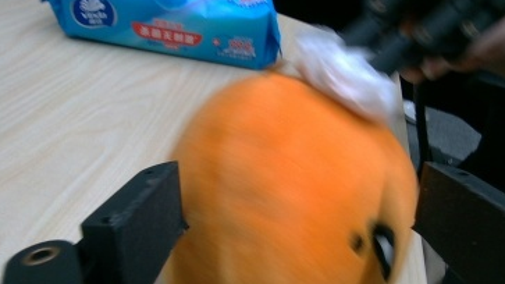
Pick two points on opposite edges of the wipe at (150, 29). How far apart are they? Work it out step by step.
True span ≈ 19.5 cm
Opposite edges: (63, 29), (277, 29)
Span in pixels = 277 - 63 = 214 px
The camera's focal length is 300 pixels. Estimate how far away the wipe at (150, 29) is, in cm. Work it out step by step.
Depth = focal length * true span / span in pixels = 300 * 19.5 / 214 = 27.3 cm
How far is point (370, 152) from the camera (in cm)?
12.5
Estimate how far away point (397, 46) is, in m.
0.142
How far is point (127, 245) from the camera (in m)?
0.062
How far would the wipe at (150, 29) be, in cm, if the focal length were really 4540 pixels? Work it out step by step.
Depth = focal length * true span / span in pixels = 4540 * 19.5 / 214 = 413.7 cm
